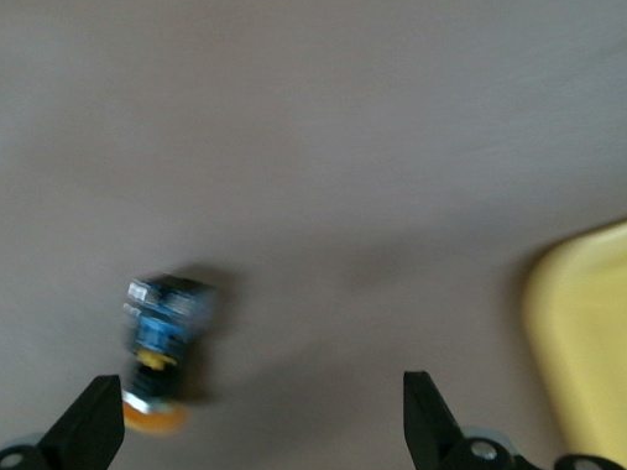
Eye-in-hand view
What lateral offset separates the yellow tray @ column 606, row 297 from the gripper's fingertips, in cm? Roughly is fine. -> right by 17cm
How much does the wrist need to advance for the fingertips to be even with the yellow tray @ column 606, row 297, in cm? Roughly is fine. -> 8cm
